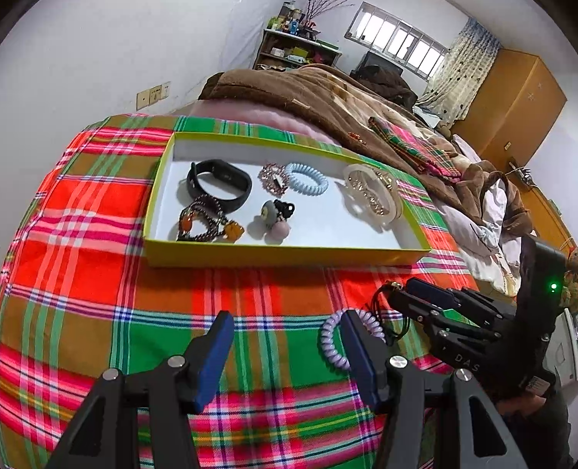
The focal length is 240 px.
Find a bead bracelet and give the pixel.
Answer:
(205,223)

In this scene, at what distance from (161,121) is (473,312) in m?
0.448

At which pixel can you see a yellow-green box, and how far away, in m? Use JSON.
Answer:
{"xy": [289, 255], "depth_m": 0.177}

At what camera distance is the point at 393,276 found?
0.232m

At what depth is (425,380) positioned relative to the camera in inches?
2.46

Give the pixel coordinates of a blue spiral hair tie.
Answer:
[307,179]

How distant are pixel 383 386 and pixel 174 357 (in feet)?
0.252

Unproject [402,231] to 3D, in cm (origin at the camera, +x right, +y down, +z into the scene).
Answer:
(14.4, -0.6, 27.7)

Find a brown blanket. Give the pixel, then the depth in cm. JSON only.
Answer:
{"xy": [328, 98], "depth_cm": 60.7}

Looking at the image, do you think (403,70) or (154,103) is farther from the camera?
(403,70)

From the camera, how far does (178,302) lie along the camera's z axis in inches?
5.73

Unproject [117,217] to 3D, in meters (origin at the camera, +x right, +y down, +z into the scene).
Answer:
(-0.148, -0.018, 0.165)

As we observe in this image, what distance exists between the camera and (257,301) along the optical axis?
0.167m

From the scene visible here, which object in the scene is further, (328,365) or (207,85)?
(207,85)

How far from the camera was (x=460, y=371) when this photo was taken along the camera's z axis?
2.36 inches

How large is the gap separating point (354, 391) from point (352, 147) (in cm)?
47.5

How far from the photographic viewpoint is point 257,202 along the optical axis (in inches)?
9.05

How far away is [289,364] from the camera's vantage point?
144 millimetres

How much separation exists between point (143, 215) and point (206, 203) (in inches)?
2.29

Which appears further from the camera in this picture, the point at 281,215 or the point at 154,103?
the point at 154,103

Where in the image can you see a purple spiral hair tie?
(330, 347)

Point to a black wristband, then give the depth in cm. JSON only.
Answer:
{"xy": [218, 182], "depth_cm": 23.1}

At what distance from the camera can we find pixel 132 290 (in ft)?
0.448
